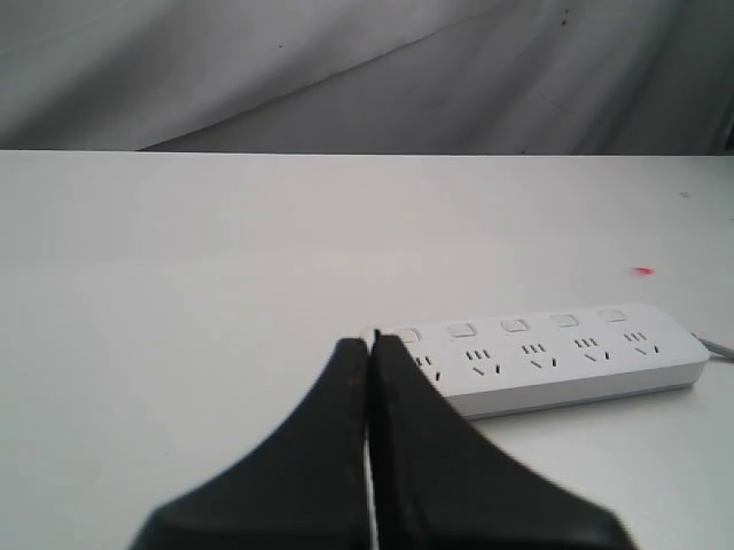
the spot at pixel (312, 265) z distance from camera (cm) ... 49.3
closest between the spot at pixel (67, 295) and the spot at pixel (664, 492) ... spot at pixel (664, 492)
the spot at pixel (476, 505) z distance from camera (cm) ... 5.8
